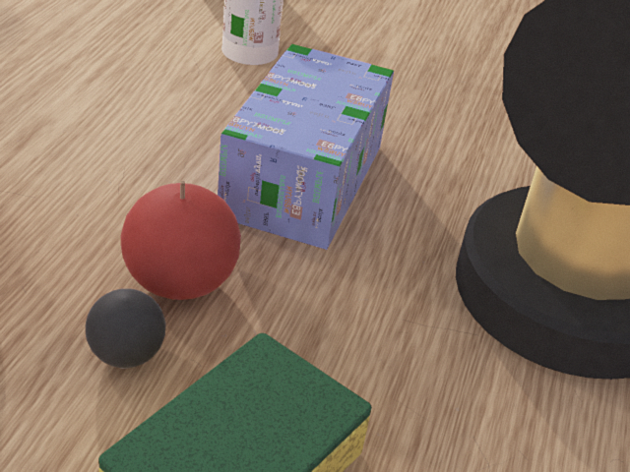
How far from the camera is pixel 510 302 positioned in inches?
19.93

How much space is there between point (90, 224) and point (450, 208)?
0.229m

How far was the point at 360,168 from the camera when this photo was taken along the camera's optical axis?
0.609 meters

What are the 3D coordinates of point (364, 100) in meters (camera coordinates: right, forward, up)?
(0.031, 0.591, 0.084)

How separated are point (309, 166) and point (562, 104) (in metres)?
0.154

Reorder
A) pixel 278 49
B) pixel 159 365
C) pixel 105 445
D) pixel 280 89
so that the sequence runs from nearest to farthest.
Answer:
pixel 105 445, pixel 159 365, pixel 280 89, pixel 278 49

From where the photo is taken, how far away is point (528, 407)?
49.3cm

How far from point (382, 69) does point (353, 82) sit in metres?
0.028

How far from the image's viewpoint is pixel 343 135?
55.8cm

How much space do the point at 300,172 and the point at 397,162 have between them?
128 millimetres

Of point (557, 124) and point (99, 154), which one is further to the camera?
point (99, 154)

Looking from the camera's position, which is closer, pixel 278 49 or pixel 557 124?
pixel 557 124

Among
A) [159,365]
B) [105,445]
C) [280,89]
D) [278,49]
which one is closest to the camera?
[105,445]

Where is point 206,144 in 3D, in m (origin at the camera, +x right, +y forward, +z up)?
(-0.074, 0.647, 0.063)

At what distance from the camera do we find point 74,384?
0.471 m

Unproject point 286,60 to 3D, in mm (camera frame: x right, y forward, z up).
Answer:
(-18, 620, 115)

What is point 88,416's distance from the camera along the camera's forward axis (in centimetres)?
45.7

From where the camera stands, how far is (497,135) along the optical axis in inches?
27.42

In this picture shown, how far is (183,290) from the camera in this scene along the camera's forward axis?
1.640 ft

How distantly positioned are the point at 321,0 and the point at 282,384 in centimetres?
48.6

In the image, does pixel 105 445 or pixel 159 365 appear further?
pixel 159 365

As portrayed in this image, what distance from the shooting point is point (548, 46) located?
439 mm

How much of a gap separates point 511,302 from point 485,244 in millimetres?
45
